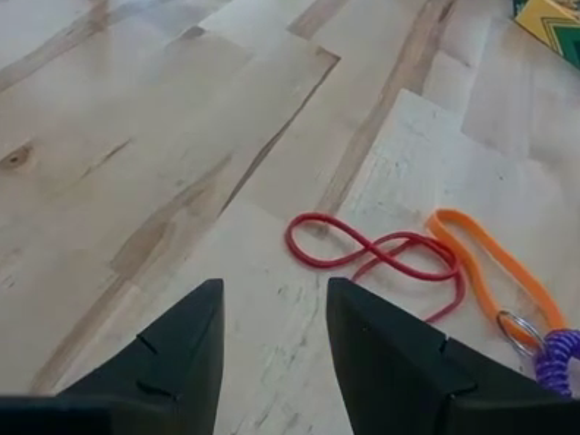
Suppose you tipped the photo onto its side so its top edge faced right. Which of the orange strip located at (447, 217) or the purple coil located at (569, 344) would sit nearer the right edge? Return JSON. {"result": "the orange strip"}
Which way, right or left, is the correct direction to pan the camera to centre the orange strip located at (447, 217)? Return JSON. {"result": "right"}
Suppose the picture is drawn on a screen starting at its bottom row. Which shows up first, the purple coil located at (569, 344) or the orange strip located at (447, 217)? Return JSON. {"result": "the purple coil"}
If an object at the centre and the orange strip located at (447, 217) were listed from left to right, would the orange strip located at (447, 217) be listed before or after the centre object? Return JSON. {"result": "after"}
